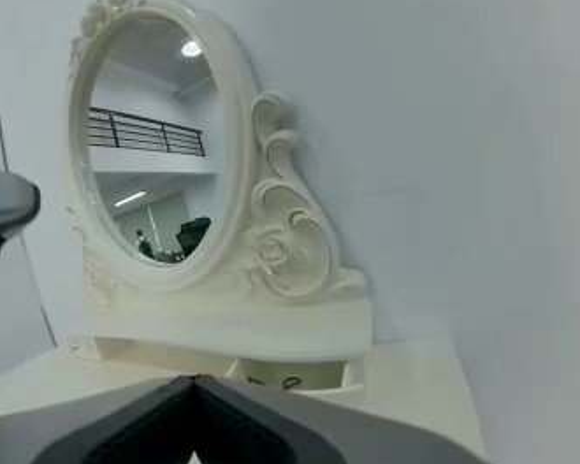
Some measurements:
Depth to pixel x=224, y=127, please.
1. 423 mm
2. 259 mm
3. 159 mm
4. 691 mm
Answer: 1. 423 mm
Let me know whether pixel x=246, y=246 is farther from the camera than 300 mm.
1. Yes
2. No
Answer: 1. Yes
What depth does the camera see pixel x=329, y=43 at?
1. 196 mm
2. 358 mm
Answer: 2. 358 mm
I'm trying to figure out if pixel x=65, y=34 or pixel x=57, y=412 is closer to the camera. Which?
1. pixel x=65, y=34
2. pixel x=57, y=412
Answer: 2. pixel x=57, y=412
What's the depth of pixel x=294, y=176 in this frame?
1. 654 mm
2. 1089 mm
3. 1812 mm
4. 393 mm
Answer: 4. 393 mm
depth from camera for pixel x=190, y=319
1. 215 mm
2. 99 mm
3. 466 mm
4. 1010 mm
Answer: 3. 466 mm
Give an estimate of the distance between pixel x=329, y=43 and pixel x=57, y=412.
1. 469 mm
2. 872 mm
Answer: 1. 469 mm
